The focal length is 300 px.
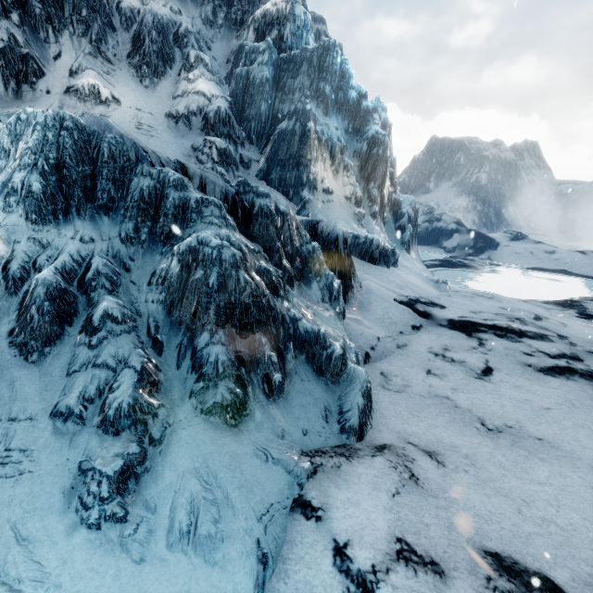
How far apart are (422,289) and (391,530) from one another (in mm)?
13250

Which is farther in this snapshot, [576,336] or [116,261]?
[576,336]

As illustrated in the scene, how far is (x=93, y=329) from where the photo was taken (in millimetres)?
4066

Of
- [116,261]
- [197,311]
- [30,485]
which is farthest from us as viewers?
[116,261]

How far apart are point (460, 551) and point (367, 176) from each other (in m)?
20.0

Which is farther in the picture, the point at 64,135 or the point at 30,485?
the point at 64,135

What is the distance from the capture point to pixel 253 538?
3.29m

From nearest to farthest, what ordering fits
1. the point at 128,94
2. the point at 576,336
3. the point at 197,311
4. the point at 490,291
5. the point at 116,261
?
the point at 197,311, the point at 116,261, the point at 576,336, the point at 128,94, the point at 490,291

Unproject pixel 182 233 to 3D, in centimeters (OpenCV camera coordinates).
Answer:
(-213, -118, 557)

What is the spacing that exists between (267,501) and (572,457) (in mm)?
5468

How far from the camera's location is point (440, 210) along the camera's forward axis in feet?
164

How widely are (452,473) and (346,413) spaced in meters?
1.80

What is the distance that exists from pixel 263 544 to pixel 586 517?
457 centimetres

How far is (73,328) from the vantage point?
4.15m

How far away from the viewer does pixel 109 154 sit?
224 inches

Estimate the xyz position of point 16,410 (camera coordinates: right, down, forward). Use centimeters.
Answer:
(-316, 129, 334)

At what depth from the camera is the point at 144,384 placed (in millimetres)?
3895

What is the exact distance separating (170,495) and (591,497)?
6069 millimetres

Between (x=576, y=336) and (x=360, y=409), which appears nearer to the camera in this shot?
(x=360, y=409)

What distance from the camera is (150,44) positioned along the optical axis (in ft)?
59.5

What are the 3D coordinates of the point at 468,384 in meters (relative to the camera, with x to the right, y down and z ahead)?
(4.19, 2.14, 7.23)

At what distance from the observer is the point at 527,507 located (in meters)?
4.23

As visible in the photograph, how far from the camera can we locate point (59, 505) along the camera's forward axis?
2.89 m
